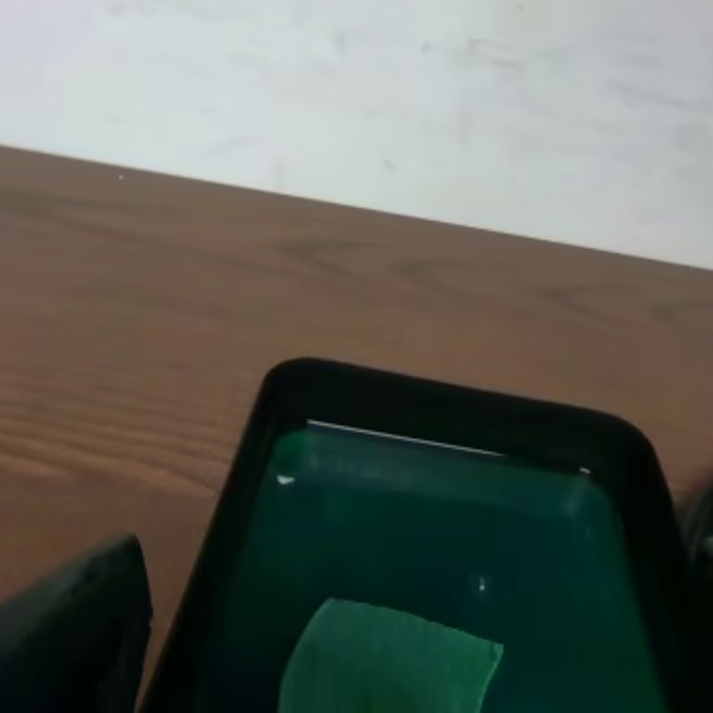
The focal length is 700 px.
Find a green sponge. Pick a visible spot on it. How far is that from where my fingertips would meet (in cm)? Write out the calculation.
Where the fingertips would meet: pixel (410, 573), depth ≈ 9.5 cm
Green sponge: pixel (381, 662), depth ≈ 22.9 cm
Ahead = object depth − fingertip depth = 22.9 − 9.5 = 13.4 cm
Right of the fingertips ≈ -1.1 cm
Down from the fingertips ≈ 7.7 cm
Total distance = √(ahead² + right² + down²) = √(13.4² + (-1.1)² + 7.7²) = 15.5 cm
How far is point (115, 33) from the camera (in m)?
0.52
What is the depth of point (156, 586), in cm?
27.0
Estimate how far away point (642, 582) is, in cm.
30.9
